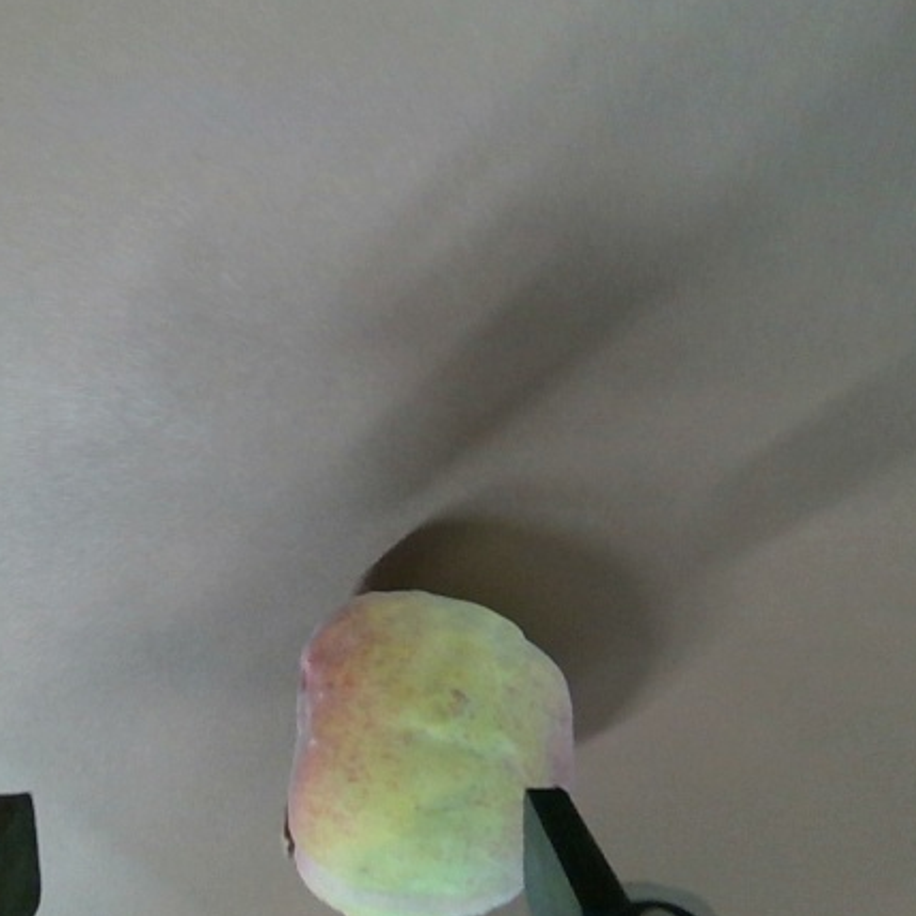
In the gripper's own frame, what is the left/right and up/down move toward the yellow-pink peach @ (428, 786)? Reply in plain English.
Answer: You'd go 0.029 m to the right and 0.002 m up.
